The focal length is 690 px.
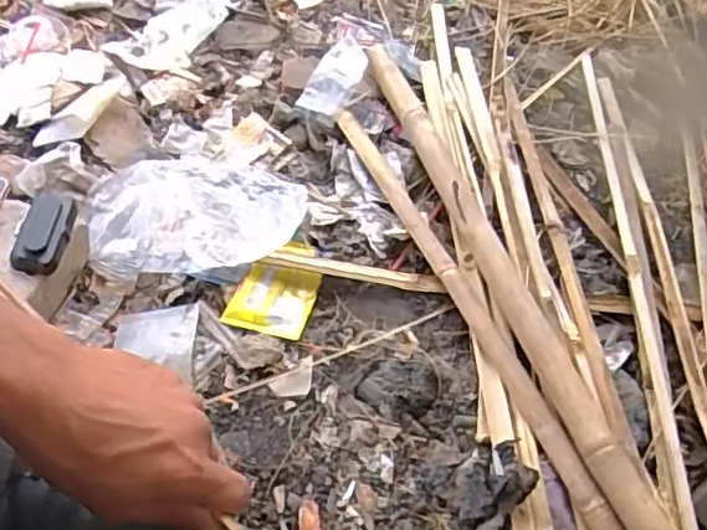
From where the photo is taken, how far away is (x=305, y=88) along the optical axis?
107.8 cm

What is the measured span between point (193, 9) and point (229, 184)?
38.2 cm

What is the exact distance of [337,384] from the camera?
834 millimetres

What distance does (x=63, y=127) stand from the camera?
3.279 feet

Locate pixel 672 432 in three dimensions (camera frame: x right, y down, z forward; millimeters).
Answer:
(360, 189, 773)

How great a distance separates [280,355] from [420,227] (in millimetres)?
259

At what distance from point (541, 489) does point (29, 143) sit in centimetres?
83.5

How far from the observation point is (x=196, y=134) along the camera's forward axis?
104.3 centimetres

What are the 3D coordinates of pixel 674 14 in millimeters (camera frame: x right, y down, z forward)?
(587, -459, 1224)

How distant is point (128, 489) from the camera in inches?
14.50

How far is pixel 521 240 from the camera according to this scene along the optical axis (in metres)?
0.932

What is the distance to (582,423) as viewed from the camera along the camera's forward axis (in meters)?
0.751

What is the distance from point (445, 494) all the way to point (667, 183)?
0.609 meters

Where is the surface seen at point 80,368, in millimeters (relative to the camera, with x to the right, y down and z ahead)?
(-148, 56, 383)

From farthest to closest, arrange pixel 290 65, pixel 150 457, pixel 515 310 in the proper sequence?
1. pixel 290 65
2. pixel 515 310
3. pixel 150 457

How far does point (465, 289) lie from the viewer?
879 mm

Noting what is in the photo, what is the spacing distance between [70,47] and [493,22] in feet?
2.319

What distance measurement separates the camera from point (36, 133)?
1011mm

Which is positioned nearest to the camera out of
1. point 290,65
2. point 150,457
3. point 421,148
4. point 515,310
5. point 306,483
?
point 150,457

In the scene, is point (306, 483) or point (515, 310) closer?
point (306, 483)

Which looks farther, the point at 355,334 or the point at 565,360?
the point at 355,334

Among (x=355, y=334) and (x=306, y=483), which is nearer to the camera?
(x=306, y=483)

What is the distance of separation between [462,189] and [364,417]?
0.338 metres
